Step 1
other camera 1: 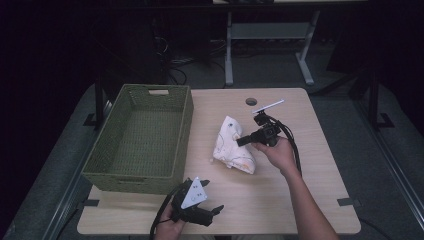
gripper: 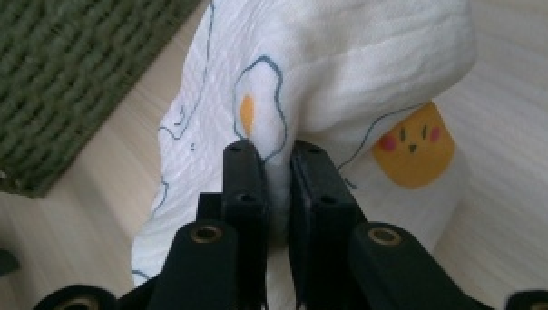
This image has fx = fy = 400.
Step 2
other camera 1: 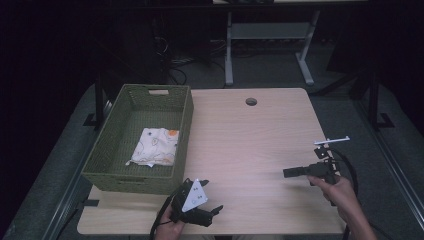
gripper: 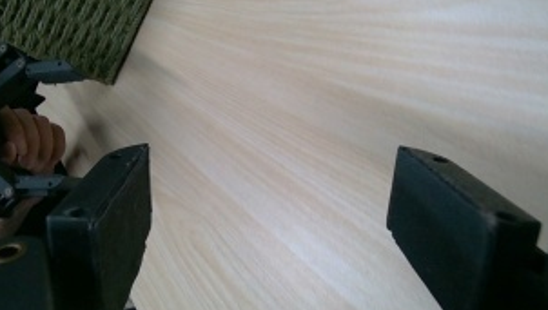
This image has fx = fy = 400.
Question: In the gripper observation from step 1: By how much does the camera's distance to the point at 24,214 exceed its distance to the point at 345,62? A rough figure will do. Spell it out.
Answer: Twenty centimetres

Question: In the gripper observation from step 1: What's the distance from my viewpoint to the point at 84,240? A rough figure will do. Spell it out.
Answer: Twenty-five centimetres

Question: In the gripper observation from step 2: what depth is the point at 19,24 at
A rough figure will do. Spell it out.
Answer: Thirty-one centimetres

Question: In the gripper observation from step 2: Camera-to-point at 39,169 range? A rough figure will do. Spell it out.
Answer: Thirty-five centimetres

